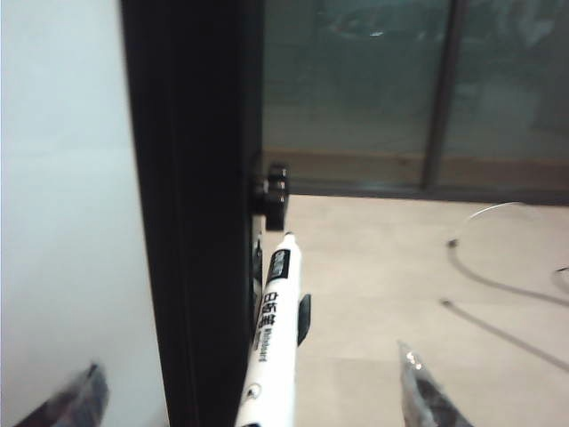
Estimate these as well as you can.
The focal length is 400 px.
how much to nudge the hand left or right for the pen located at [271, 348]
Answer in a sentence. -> The left/right displacement of the pen located at [271, 348] relative to the tool tip is 0.003 m right.
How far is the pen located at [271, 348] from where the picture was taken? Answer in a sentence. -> The pen located at [271, 348] is at a depth of 0.129 m.
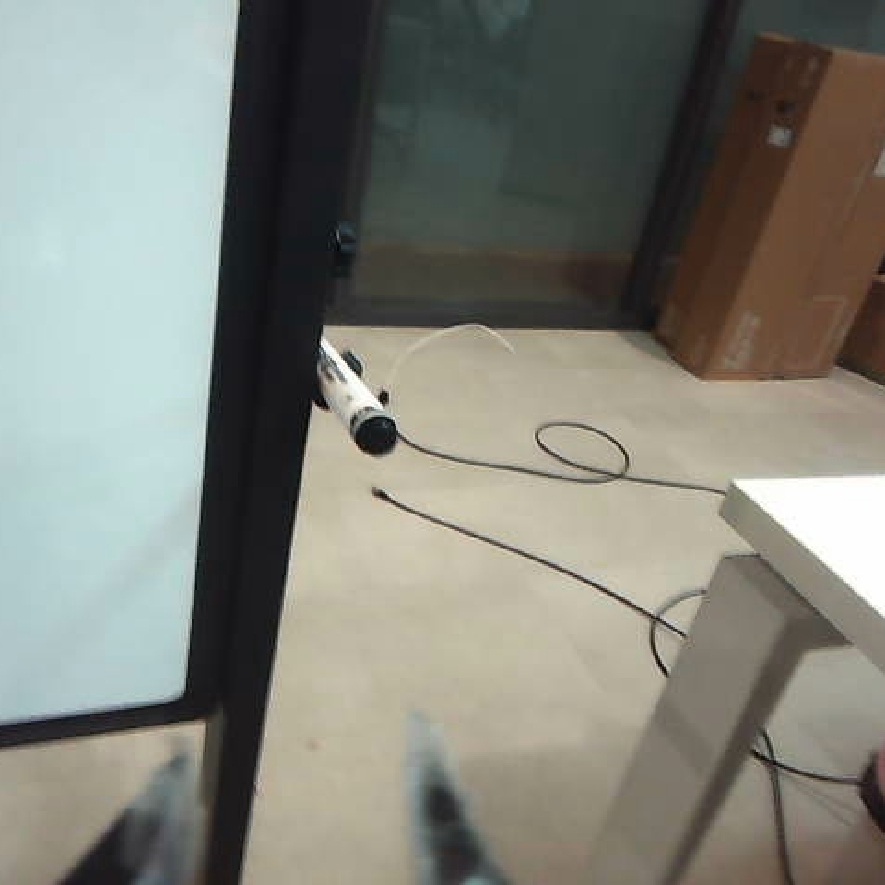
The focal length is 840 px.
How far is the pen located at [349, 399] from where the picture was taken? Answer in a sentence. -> The pen located at [349, 399] is at a depth of 0.293 m.
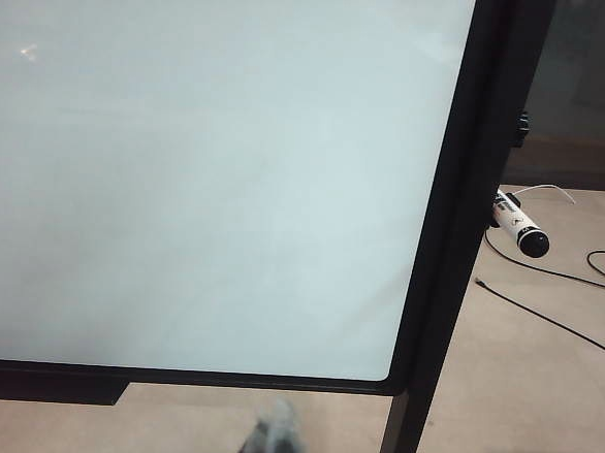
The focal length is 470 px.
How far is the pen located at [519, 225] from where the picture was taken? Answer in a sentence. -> The pen located at [519, 225] is at a depth of 0.268 m.
